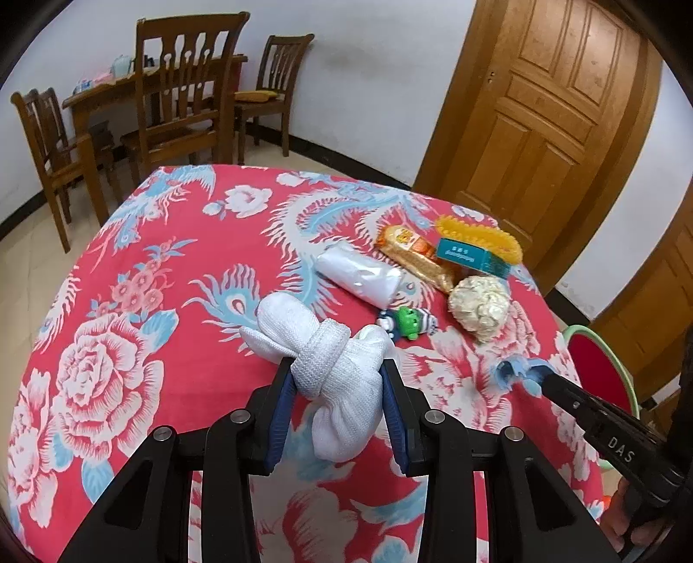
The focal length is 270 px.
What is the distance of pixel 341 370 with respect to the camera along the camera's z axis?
0.10m

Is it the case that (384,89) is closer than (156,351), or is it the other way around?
(156,351)

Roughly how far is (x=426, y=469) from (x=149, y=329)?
0.650 feet

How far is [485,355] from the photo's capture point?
210mm

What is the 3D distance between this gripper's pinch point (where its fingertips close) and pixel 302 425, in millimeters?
53

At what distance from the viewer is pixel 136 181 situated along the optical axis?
3.268ft

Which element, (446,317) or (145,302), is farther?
(446,317)

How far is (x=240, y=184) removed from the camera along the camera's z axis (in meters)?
0.31

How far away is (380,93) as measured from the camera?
1171mm

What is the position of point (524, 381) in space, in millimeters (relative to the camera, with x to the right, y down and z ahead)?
(173, 80, 199)

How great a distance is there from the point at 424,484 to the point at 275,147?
2.14 m

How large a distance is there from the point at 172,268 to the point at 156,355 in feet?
0.28

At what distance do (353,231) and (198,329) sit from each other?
187 millimetres

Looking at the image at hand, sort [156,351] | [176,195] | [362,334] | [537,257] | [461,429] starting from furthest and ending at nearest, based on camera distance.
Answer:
[537,257] → [176,195] → [156,351] → [362,334] → [461,429]

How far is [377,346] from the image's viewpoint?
0.387 feet

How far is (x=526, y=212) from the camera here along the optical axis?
122.0cm

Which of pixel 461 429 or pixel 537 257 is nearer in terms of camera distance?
pixel 461 429

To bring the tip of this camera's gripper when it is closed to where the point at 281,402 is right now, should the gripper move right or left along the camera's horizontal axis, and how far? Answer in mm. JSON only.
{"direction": "left", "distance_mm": 20}

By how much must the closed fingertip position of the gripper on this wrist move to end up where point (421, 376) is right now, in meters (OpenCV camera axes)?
(0.060, 0.025, 0.057)

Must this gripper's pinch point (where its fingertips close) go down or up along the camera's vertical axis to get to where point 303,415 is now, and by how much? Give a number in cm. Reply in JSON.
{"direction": "down", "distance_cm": 3.9}

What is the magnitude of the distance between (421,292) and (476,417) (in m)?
0.13

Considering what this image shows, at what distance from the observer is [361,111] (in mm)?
1309

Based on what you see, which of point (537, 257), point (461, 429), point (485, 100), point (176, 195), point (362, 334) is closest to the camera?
point (461, 429)

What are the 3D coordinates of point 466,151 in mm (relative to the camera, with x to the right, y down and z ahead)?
(727, -840, 1265)

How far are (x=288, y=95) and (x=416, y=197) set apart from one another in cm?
155.4

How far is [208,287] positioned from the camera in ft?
0.66

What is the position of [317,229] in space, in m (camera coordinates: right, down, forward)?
(-0.025, -0.071, 0.275)
